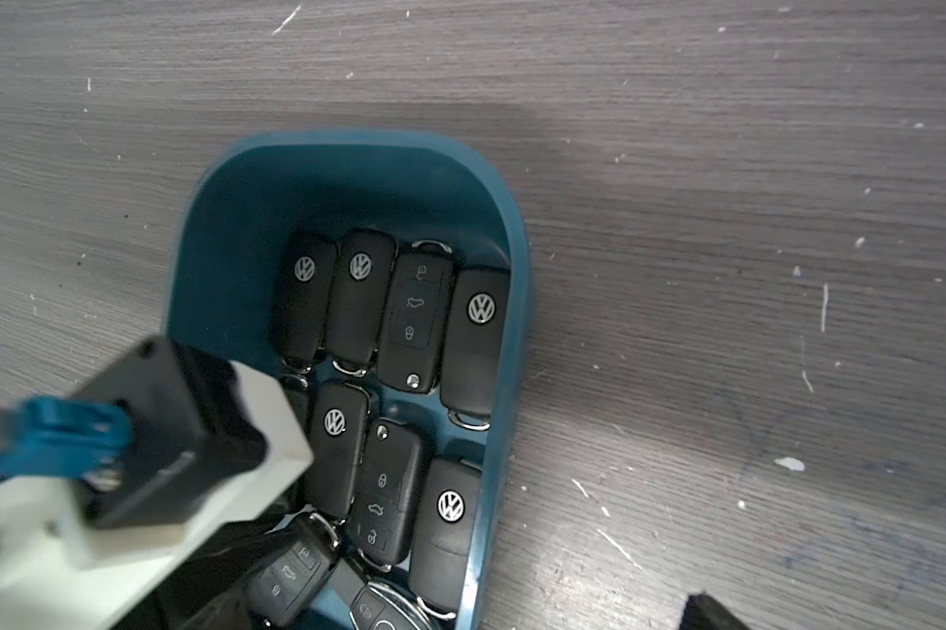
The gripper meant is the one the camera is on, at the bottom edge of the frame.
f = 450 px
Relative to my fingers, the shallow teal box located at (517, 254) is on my right.
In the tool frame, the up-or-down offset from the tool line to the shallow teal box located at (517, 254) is 2.0 inches up.
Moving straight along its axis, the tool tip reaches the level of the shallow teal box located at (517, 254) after 3.1 inches.
